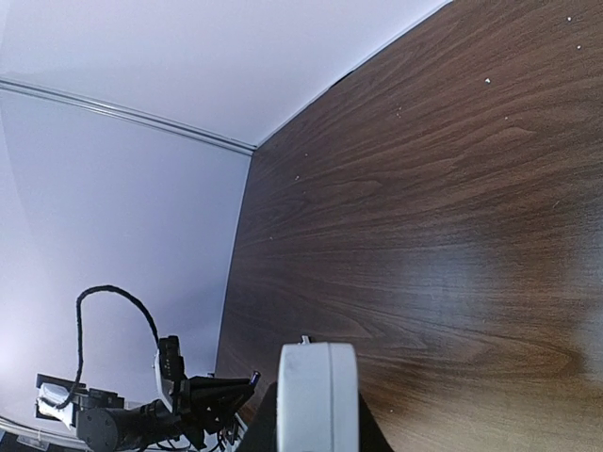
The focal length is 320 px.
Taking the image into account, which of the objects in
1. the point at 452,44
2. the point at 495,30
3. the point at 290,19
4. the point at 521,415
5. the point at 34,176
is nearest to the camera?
the point at 521,415

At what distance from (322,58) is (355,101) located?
134 mm

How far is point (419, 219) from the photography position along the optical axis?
0.324 m

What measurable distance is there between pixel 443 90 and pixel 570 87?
158 mm

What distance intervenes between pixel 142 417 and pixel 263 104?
700 mm

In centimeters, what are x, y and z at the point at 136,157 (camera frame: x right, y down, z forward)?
(-50.9, -19.9, 85.3)

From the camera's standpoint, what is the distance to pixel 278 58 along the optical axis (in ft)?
1.884

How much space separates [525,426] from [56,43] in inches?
40.37

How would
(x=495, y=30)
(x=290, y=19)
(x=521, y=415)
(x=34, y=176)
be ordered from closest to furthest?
(x=521, y=415), (x=495, y=30), (x=290, y=19), (x=34, y=176)

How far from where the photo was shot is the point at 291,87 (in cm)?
66.0

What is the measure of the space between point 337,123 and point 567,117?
38.6 cm

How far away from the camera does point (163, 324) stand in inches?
32.99

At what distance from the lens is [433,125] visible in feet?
1.091

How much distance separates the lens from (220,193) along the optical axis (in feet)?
3.183

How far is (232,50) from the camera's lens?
56.4 cm

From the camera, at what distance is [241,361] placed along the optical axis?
672 millimetres

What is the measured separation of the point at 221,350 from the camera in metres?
0.805

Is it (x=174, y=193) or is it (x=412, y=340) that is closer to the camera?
(x=412, y=340)

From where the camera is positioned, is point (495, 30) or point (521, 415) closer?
point (521, 415)

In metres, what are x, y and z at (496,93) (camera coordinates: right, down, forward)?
(0.189, -0.129, 0.261)

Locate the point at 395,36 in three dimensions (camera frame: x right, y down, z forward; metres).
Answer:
(0.143, -0.301, 0.439)

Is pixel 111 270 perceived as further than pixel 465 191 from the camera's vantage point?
Yes

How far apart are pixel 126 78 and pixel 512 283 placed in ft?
2.907
